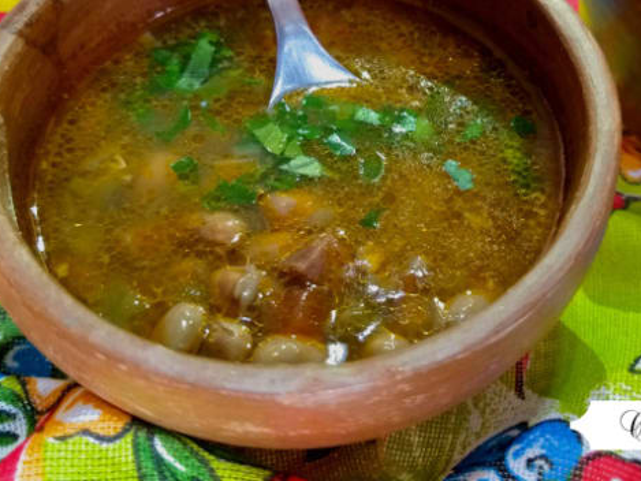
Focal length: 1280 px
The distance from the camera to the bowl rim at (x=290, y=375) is 23.9 cm.
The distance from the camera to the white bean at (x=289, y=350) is 26.2 cm.
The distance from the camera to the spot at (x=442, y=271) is 28.3 cm.
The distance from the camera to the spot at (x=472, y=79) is 32.5 cm.
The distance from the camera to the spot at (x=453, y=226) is 29.2 cm.
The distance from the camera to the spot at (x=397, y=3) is 34.3 cm.
